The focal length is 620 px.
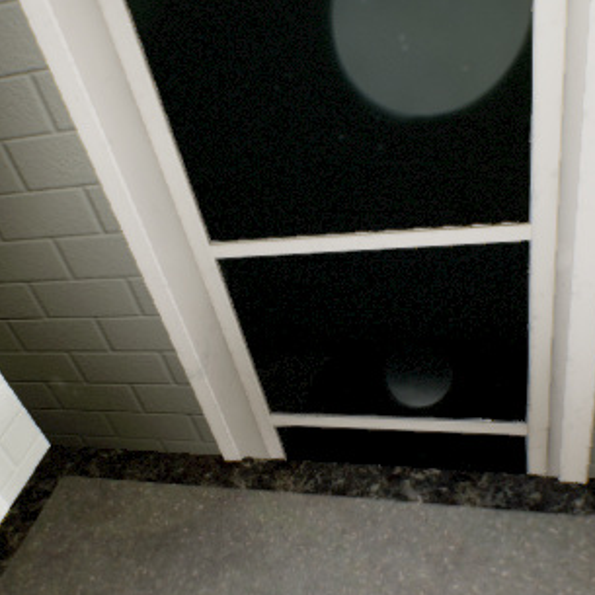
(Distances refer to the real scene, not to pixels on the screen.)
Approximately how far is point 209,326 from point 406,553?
1.02 meters

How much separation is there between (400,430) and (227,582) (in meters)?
0.88

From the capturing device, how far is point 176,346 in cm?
215

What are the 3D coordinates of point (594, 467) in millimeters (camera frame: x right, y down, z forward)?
(980, 569, 2087)

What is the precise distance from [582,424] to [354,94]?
1.21m

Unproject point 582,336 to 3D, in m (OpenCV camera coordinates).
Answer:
(0.78, 0.11, 1.75)

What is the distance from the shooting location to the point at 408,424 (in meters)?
2.41

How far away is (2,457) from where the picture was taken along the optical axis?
99.8 inches

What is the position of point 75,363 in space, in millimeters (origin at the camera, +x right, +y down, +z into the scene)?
(-868, 263, 2386)

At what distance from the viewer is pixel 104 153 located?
1.73 m

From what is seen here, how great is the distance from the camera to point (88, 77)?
163 centimetres

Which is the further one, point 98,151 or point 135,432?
point 135,432

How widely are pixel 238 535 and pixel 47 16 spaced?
1737mm

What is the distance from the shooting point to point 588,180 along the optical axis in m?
1.47

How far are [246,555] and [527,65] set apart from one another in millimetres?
1743

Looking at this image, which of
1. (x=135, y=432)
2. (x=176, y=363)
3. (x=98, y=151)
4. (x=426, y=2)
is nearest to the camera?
(x=426, y=2)

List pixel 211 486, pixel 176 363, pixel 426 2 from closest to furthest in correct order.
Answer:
1. pixel 426 2
2. pixel 176 363
3. pixel 211 486

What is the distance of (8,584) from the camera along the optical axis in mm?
2252

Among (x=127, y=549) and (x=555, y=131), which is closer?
(x=555, y=131)

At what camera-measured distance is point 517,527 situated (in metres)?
2.03

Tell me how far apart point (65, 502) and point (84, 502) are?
9cm

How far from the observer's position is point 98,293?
2113 millimetres

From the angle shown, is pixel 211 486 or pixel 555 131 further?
pixel 211 486
